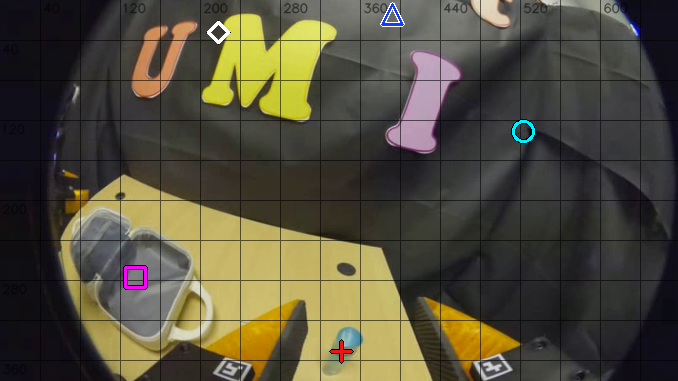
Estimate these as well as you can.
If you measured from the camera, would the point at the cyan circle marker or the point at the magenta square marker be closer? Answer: The point at the magenta square marker.
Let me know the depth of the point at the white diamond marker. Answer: Around 59.4 centimeters.
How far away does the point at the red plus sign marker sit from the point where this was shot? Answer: Around 32.3 centimeters.
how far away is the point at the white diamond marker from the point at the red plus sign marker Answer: Around 90.3 centimeters.
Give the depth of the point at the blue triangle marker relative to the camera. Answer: Around 59.3 centimeters.
